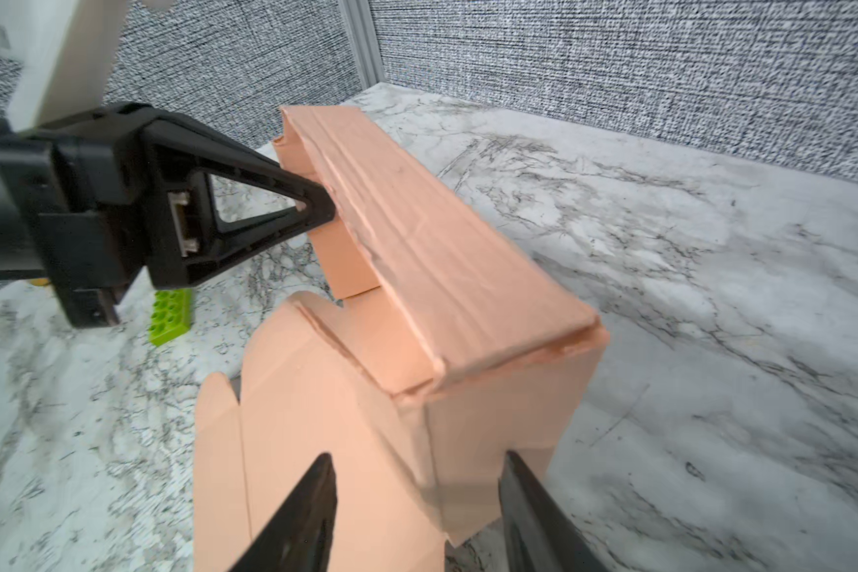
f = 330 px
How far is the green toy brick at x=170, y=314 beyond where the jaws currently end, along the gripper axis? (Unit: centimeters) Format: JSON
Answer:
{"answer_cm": 21.3}
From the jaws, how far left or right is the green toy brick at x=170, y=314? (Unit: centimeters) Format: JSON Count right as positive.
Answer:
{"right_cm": -23.6}
